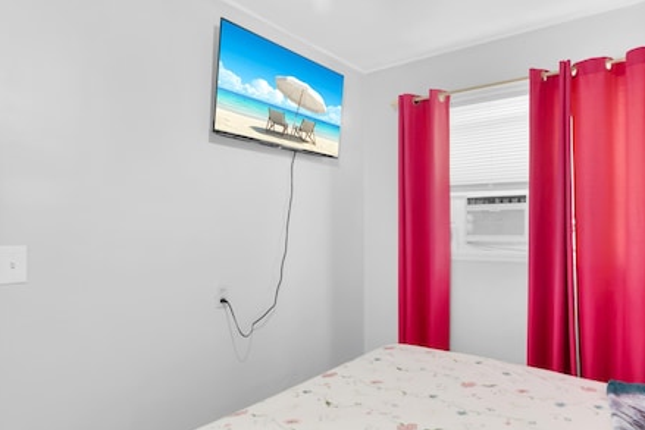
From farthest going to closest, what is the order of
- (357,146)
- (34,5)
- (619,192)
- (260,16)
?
(357,146)
(260,16)
(619,192)
(34,5)

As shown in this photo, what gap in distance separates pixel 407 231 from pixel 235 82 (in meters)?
1.36

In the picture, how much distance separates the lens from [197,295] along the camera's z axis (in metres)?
2.03

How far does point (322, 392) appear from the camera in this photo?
1517 mm

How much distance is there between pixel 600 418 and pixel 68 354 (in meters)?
1.92

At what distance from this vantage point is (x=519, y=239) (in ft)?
7.65

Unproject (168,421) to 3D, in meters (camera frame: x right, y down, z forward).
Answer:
(-0.70, 0.96, 1.91)

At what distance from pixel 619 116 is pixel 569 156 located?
296mm

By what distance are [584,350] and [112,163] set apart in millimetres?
2401

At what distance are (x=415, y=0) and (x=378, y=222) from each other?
57.3 inches

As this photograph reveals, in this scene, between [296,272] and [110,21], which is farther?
[296,272]

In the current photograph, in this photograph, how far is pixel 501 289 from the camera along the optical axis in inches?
93.6

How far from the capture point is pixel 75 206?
168 centimetres

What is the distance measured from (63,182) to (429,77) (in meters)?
2.20

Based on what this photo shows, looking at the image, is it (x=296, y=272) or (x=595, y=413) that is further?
(x=296, y=272)

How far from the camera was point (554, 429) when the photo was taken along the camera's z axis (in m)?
1.16

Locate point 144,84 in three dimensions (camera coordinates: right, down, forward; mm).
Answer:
(-762, -565, 1867)

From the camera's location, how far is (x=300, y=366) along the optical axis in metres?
2.55

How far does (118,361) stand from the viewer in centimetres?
176

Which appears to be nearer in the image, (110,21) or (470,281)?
(110,21)

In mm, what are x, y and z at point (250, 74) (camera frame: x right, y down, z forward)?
(-366, -739, 2204)

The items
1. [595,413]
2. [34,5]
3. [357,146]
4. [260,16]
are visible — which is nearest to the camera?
[595,413]

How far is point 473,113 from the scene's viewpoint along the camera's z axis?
8.25 feet
